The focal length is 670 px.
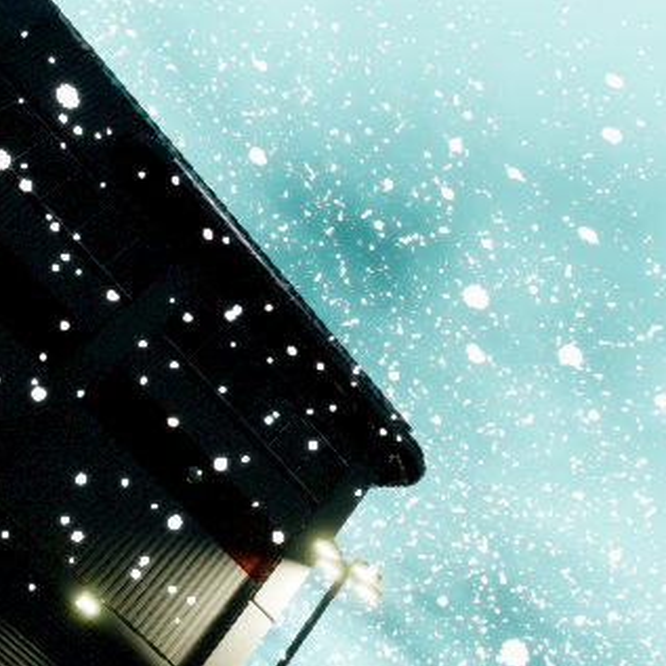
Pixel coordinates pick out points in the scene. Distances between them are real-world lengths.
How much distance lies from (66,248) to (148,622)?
32.4ft

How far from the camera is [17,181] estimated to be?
17034 millimetres

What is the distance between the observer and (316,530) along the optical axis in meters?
19.4

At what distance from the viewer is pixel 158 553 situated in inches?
670

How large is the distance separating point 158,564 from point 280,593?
362cm

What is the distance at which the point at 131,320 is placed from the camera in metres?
17.7

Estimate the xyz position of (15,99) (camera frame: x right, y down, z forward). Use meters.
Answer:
(-8.39, -6.08, 17.56)

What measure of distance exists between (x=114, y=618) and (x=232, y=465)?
494 cm

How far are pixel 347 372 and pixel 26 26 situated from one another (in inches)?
502

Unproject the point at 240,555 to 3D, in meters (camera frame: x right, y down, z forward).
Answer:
(-2.62, 6.20, 18.22)

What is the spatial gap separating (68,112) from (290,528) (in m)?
13.1

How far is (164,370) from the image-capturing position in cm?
1814

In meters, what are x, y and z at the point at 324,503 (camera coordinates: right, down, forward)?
(-0.32, 5.10, 19.78)

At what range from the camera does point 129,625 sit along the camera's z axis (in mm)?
16004

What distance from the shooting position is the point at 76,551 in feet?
52.3

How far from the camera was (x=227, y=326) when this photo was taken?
63.8 ft

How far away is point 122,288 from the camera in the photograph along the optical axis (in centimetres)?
1795
